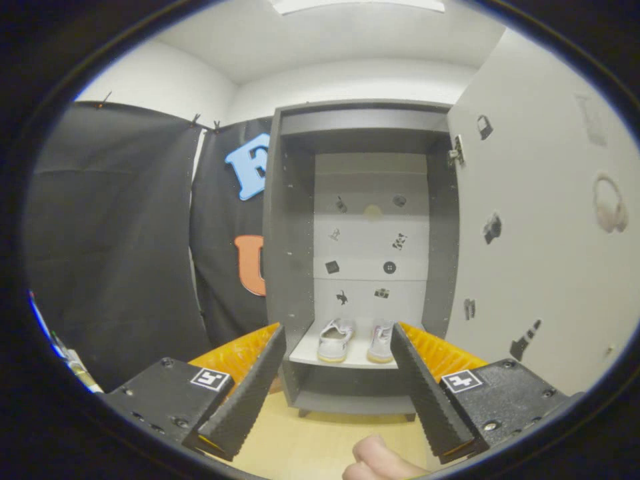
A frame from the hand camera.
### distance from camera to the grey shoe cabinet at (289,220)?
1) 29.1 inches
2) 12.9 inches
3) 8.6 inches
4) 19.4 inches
4

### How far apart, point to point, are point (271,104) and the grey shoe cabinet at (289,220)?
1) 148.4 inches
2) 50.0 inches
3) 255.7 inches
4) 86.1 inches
2

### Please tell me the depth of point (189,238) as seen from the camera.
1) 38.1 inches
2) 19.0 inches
1

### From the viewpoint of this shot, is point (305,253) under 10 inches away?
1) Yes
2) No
2

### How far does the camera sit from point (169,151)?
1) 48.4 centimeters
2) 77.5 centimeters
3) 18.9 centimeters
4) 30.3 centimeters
2

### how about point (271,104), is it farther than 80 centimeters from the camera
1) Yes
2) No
1

